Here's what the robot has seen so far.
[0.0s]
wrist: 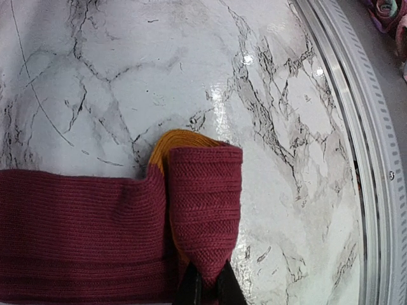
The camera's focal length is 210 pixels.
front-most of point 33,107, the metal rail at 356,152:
Point 33,107.
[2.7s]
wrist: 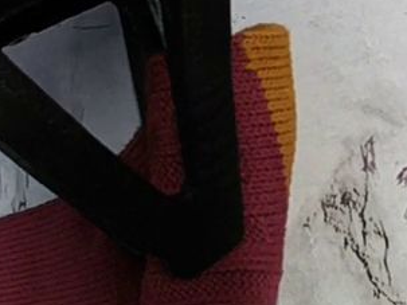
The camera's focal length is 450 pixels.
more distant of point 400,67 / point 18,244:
Point 18,244.
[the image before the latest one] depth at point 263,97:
14.1 centimetres.
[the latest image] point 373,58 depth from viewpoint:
10.4 centimetres.
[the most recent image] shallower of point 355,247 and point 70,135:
Point 70,135.
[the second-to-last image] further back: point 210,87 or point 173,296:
Point 210,87.
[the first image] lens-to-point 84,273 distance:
8.0 centimetres.
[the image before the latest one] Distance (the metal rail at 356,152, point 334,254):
9.3 centimetres.
